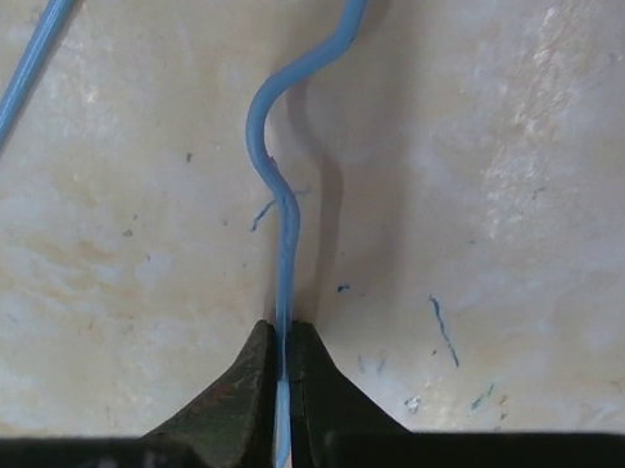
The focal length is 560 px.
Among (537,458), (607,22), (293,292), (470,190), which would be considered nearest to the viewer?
(537,458)

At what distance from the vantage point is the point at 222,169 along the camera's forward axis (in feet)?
0.423

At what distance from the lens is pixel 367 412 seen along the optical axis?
0.284ft

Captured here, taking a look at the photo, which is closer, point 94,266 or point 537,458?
point 537,458

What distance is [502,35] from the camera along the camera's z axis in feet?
0.351

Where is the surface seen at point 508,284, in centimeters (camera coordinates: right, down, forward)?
(4.7, 1.2, 13.4)

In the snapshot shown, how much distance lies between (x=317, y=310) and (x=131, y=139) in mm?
63

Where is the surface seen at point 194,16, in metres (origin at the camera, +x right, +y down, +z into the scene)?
(-0.024, -0.044, 0.112)

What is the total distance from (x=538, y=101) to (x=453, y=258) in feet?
0.131

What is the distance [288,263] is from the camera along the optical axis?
0.458 feet

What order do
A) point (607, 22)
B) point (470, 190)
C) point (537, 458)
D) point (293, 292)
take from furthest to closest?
point (293, 292)
point (470, 190)
point (607, 22)
point (537, 458)

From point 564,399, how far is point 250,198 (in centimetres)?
10.1

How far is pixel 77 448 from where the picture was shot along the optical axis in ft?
0.107

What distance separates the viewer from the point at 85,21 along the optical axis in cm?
11.6

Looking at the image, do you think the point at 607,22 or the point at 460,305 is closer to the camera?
the point at 607,22

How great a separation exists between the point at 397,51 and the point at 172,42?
0.151 ft

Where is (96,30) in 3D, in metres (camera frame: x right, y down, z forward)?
(-0.045, -0.043, 0.116)

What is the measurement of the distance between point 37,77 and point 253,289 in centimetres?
7.1

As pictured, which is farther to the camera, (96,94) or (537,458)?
(96,94)

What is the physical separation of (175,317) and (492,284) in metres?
0.085

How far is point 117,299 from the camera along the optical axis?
153 millimetres

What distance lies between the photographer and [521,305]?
0.137m

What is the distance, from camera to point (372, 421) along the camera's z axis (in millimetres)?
82
